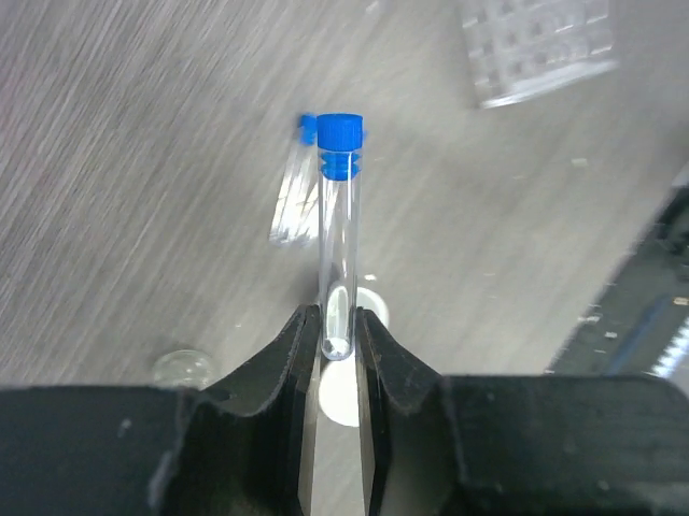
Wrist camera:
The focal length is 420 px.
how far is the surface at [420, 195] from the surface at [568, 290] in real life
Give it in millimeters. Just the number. 162
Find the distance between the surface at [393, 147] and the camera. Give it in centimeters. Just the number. 28.1
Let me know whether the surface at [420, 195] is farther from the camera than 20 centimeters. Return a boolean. true
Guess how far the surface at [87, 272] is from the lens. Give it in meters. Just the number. 0.251
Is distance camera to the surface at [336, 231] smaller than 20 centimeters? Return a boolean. true
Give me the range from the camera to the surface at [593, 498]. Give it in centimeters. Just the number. 2.9
